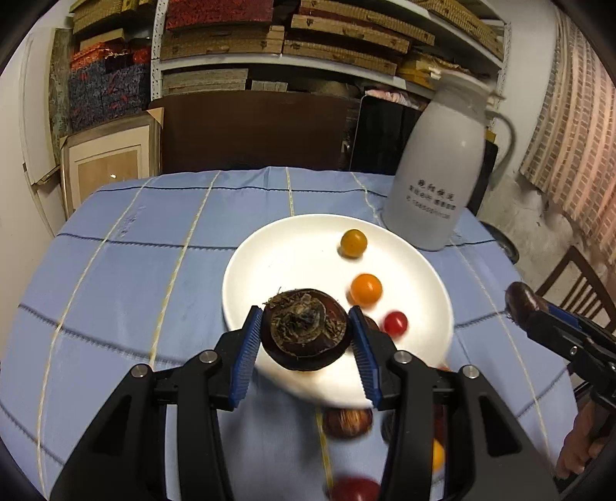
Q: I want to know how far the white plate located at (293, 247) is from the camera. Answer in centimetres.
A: 31.1
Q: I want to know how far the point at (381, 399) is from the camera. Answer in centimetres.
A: 6.1
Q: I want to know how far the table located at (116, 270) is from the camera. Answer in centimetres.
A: 24.9
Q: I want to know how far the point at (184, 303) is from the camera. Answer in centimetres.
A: 23.8
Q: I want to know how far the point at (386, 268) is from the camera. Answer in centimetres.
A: 31.3
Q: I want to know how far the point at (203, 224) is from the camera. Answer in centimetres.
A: 34.3
